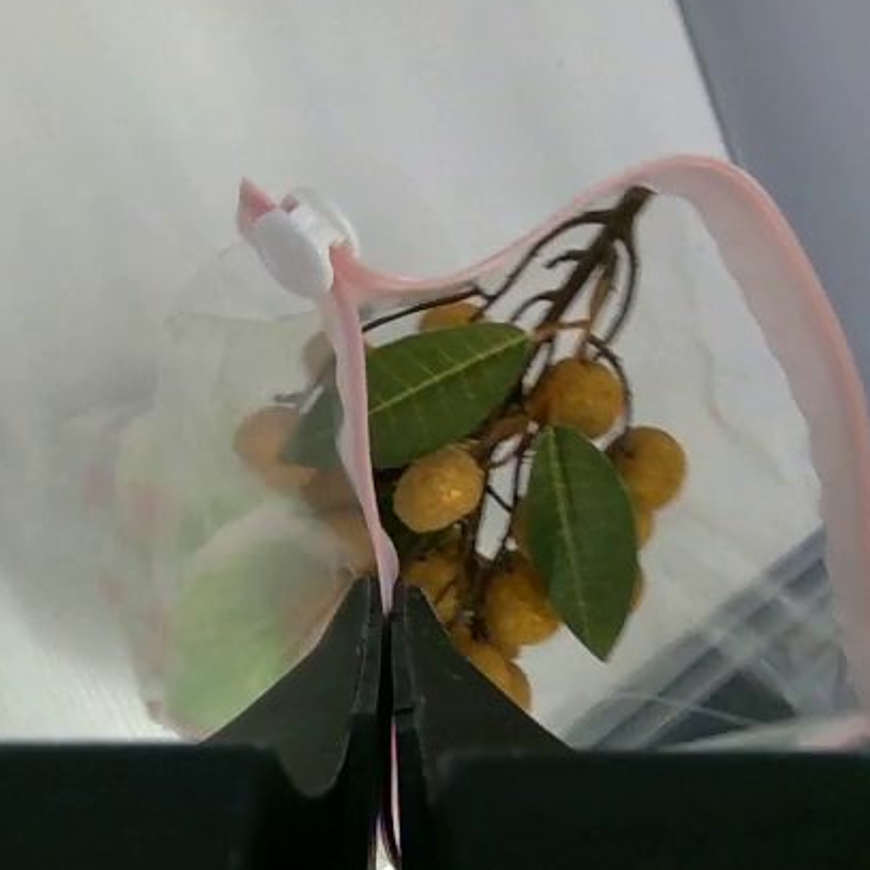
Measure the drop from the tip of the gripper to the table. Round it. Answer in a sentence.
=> The tool tip's height over the table is 29 cm.
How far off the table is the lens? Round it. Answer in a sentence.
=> The camera is 43 cm above the table.
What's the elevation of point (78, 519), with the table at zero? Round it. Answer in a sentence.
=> Relative to the table, the height of point (78, 519) is 0 cm.
